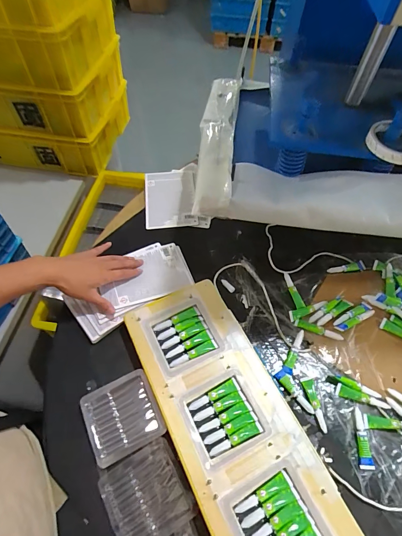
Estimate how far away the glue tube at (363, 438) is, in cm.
46.1
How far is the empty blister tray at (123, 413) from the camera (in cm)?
47.0
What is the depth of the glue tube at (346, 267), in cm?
62.6
